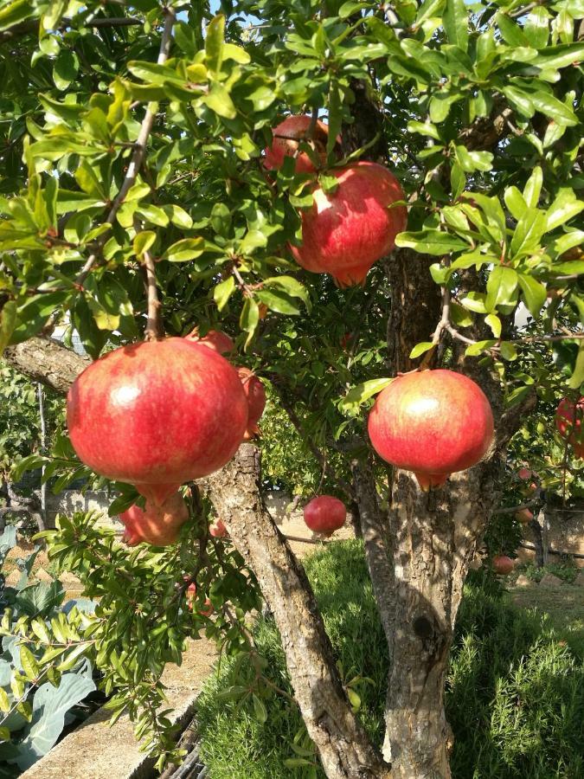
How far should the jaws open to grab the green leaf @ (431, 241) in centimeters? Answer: Approx. 1.7 centimetres
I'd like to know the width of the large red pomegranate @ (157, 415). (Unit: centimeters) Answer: Approx. 10.6 centimetres
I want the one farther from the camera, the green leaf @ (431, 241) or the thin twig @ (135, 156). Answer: The green leaf
